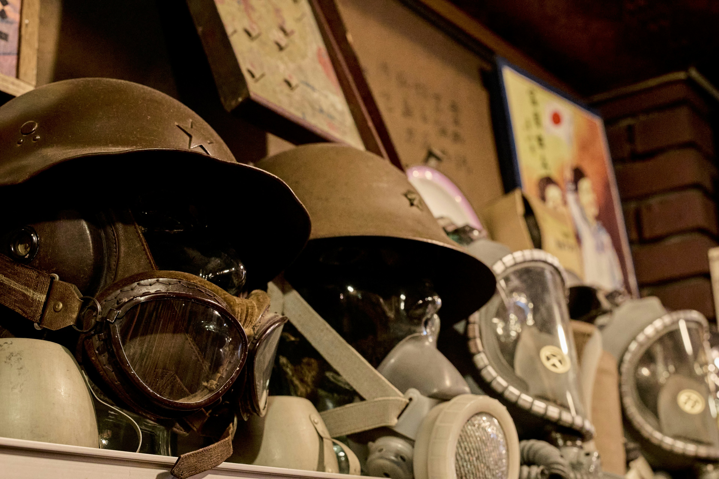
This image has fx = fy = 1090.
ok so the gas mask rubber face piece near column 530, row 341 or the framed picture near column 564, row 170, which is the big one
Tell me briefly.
That would be the framed picture.
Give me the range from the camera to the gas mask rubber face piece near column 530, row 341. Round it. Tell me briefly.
Around 101cm.
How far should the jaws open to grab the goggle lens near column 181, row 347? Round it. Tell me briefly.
It's about 7cm across.
